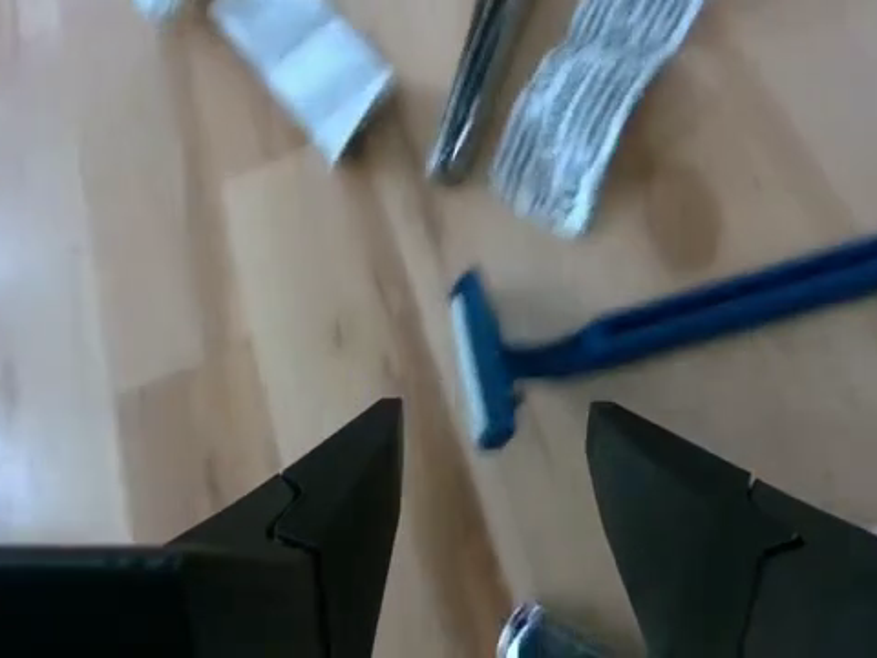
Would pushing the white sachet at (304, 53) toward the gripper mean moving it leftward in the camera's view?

no

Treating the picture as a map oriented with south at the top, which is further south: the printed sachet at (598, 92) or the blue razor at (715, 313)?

the printed sachet

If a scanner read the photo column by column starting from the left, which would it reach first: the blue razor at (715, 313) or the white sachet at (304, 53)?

the white sachet

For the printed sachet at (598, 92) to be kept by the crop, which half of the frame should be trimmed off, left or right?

left

